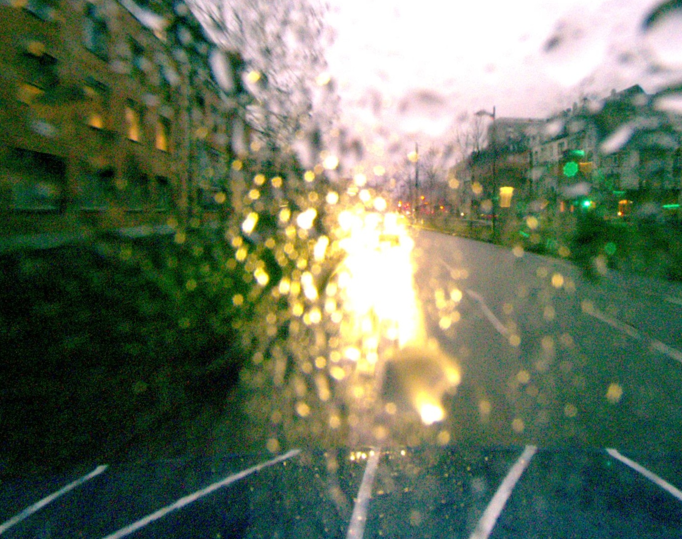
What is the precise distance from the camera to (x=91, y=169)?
1972 cm

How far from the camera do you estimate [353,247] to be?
20.2m

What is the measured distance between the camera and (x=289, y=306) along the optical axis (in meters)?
7.79

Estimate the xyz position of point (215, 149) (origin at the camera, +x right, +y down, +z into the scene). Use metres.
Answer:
(-10.05, -10.00, 37.73)

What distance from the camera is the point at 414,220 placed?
4436cm

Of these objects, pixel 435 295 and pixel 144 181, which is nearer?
pixel 435 295

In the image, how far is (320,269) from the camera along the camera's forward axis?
12.4 m

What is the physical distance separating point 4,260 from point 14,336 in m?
9.84

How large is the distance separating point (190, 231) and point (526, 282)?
1036 inches

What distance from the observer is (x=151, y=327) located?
6.46 metres

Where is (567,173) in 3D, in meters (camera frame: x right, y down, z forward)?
(39.89, -16.70, 75.37)

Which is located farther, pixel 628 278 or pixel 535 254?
pixel 535 254

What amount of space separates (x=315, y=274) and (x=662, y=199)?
74428 mm

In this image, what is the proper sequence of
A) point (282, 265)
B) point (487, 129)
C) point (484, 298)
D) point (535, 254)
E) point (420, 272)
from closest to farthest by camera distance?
point (484, 298) → point (420, 272) → point (282, 265) → point (535, 254) → point (487, 129)

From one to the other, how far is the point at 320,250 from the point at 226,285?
761cm

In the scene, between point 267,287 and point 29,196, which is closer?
point 267,287

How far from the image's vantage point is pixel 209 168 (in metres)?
36.0

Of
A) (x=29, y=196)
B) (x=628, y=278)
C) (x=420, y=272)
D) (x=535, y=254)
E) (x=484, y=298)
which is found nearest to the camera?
(x=484, y=298)

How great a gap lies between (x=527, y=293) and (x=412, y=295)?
2.07 metres

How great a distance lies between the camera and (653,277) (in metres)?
8.80

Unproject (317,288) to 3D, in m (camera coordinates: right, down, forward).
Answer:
(-0.43, 0.36, 9.76)

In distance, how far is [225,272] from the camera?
456 inches

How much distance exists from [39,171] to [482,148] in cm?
2166
